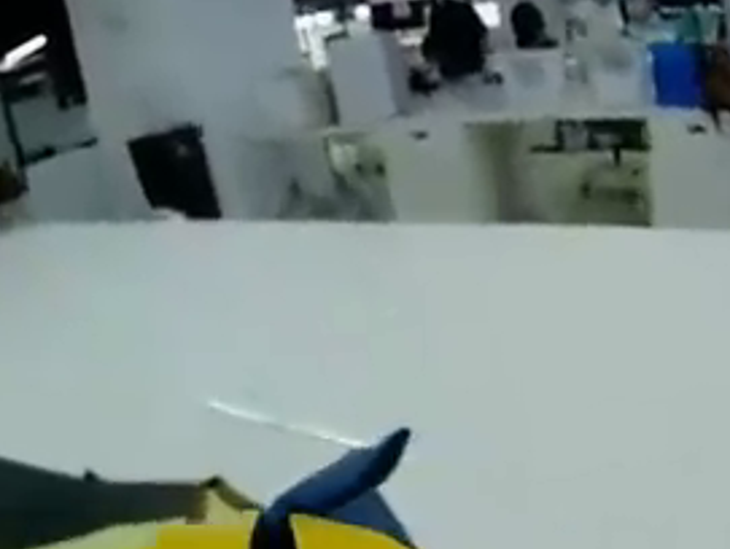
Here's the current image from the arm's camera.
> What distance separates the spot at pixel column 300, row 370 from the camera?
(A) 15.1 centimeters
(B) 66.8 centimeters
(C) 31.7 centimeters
(B) 66.8 centimeters
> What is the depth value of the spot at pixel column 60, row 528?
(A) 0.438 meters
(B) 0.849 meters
(A) 0.438 meters
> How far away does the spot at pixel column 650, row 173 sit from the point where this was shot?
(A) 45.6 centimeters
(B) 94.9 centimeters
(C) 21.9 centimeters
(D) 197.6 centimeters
(D) 197.6 centimeters
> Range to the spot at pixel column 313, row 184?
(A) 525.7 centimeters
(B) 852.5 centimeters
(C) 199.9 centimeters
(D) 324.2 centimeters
(D) 324.2 centimeters
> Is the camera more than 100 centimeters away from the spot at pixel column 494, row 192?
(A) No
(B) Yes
(B) Yes
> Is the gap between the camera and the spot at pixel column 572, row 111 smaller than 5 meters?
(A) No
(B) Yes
(B) Yes
